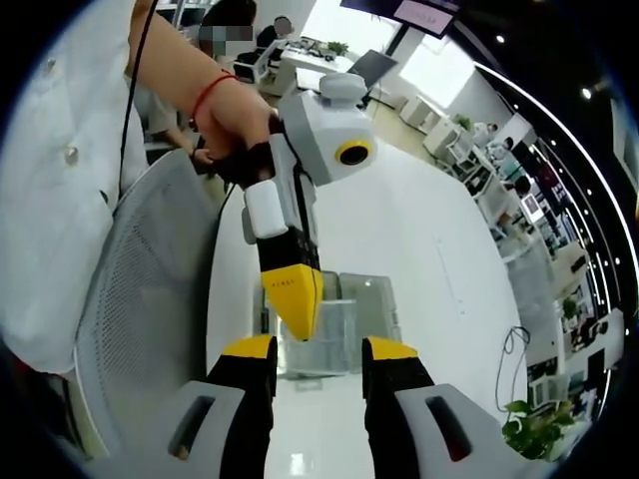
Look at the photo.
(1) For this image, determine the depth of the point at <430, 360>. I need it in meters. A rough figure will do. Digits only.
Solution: 0.36
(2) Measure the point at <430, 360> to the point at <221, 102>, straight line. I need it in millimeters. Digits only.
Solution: 533
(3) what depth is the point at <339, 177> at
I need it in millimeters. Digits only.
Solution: 174
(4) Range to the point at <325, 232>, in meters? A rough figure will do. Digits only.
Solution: 0.43
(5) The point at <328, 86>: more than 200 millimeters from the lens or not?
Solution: Nope
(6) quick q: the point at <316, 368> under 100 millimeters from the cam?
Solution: Nope
